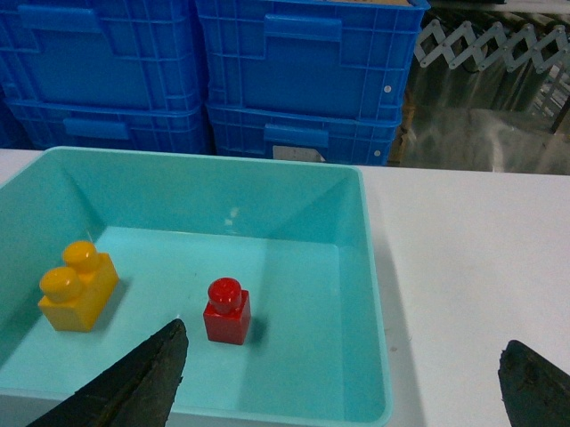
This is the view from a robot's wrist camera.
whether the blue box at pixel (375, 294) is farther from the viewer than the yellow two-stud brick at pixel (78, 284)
No
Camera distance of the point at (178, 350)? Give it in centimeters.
Around 9.3 cm
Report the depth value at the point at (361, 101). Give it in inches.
Around 21.0 in
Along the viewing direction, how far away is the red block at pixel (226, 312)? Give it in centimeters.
Around 28.5 cm
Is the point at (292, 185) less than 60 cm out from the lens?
Yes
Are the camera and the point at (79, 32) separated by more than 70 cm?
No
